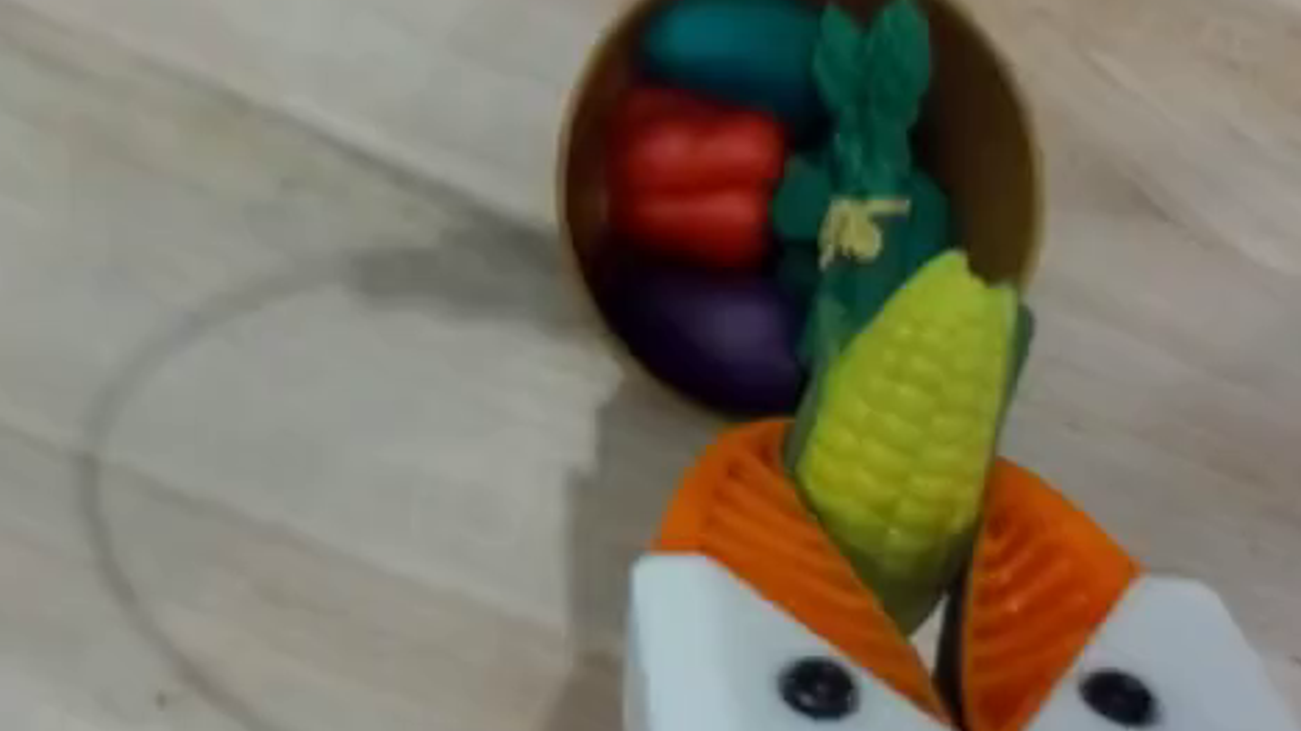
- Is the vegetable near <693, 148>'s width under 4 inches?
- Yes
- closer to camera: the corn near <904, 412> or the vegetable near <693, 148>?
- The corn
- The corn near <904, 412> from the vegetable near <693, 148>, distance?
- 19.0 centimetres
